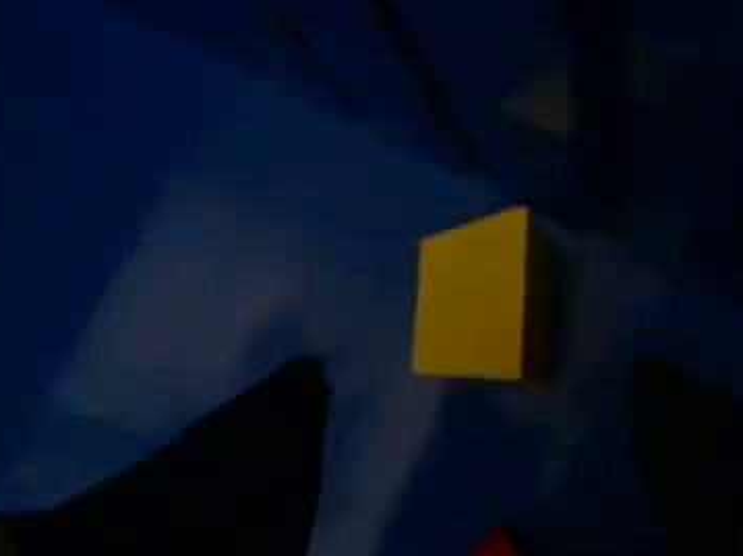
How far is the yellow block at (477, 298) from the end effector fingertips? I'd put it at 21 millimeters.
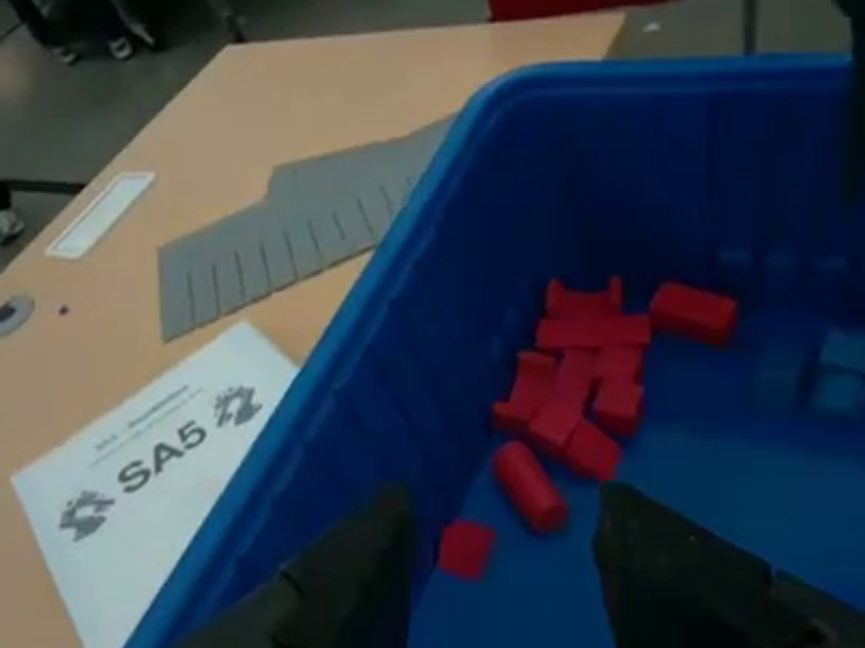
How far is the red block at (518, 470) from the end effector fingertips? I'd put it at 384 millimeters.
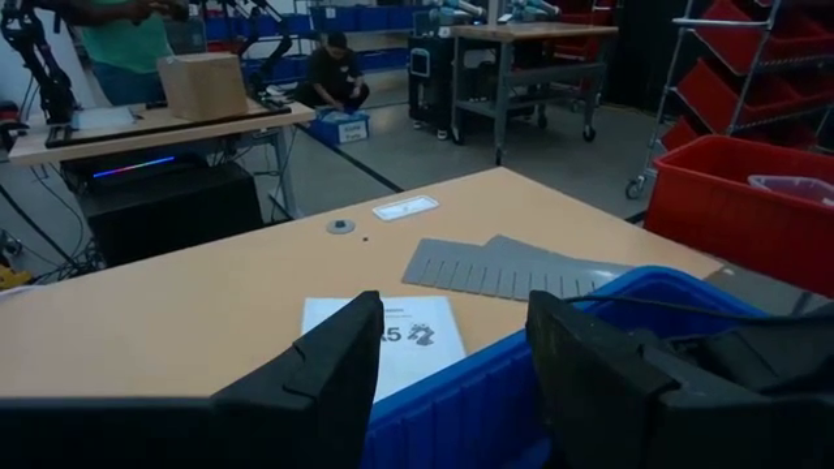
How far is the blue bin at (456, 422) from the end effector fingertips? I'd put it at 342 millimeters.
